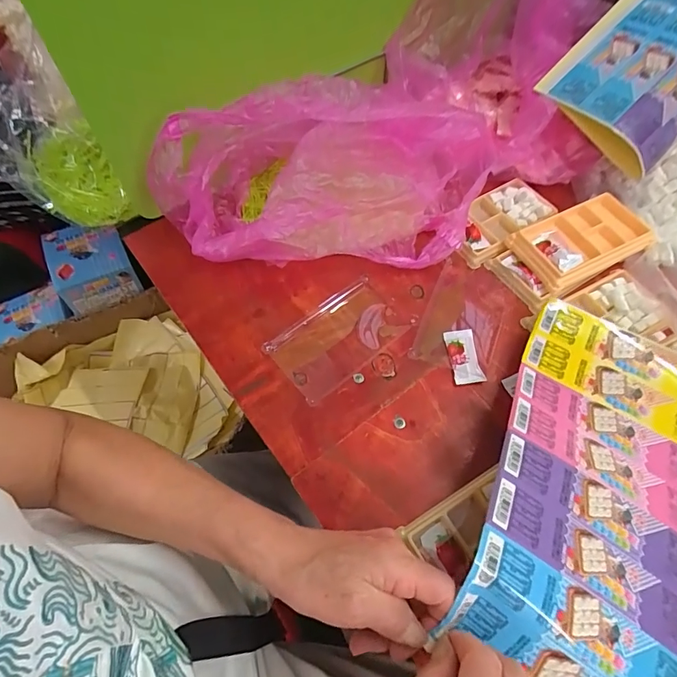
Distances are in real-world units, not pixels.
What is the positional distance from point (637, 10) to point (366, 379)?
553 mm

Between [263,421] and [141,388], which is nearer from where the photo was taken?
[263,421]

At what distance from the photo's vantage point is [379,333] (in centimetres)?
43.1

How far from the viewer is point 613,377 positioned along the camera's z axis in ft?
1.272

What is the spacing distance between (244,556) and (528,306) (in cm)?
36.2

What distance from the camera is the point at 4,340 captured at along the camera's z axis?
2.971 ft

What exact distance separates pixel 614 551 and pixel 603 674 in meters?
0.075

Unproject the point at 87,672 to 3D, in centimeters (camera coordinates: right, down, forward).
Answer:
(-11.7, 15.5, 19.7)

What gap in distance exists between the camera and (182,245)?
1.639 feet

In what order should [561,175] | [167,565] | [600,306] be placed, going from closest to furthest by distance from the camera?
1. [167,565]
2. [600,306]
3. [561,175]

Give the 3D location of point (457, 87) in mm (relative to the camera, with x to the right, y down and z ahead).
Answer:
(158, -332, 561)

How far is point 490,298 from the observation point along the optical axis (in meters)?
0.460

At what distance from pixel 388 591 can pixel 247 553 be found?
90mm

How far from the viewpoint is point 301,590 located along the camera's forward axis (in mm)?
252

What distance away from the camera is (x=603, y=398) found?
0.376 m

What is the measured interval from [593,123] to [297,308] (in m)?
0.413

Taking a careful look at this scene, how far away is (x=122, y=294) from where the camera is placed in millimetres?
911

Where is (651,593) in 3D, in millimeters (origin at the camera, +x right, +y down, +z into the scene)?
(215, 175, 290)

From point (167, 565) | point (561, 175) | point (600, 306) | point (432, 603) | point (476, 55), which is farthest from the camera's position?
point (476, 55)

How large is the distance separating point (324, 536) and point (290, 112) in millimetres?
393

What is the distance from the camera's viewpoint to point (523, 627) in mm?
259

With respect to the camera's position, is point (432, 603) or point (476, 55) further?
point (476, 55)

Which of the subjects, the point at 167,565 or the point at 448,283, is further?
the point at 448,283
